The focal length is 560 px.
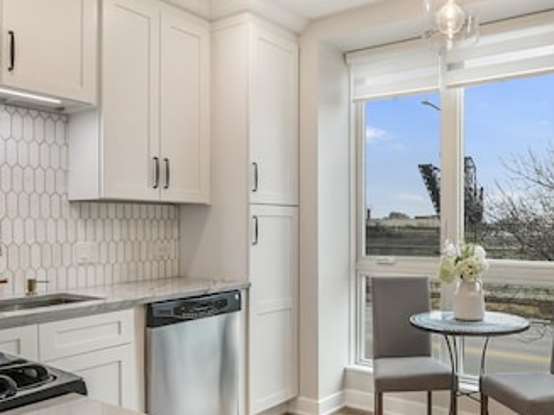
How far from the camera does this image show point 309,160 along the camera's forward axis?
148 inches

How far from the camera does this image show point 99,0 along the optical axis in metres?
3.12

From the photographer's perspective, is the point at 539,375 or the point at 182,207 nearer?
the point at 539,375

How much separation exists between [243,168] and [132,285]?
930 mm

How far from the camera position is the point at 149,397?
9.46 feet

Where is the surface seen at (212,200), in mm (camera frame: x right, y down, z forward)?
(-387, -39, 3643)

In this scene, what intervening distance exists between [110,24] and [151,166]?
0.77 metres

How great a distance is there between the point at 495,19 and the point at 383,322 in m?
1.95

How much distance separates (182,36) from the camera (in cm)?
353

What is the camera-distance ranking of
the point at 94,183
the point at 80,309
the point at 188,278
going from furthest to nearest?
the point at 188,278 > the point at 94,183 > the point at 80,309

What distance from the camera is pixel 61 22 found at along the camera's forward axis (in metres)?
2.97

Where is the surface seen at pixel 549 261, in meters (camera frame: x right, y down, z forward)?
(1.60, 0.32, 3.09)

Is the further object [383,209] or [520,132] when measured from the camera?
[383,209]

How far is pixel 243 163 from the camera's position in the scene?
349 centimetres

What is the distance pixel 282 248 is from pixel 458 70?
1608 millimetres

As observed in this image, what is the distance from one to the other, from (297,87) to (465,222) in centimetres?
143

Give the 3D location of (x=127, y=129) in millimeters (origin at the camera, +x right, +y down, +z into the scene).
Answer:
(-784, -417, 3214)

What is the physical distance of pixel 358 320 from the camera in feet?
13.1

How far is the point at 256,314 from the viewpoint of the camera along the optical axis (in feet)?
11.4

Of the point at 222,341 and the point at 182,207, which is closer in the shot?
the point at 222,341

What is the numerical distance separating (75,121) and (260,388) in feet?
6.12

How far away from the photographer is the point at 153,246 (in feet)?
12.1

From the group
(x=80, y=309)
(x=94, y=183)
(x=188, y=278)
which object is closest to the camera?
(x=80, y=309)
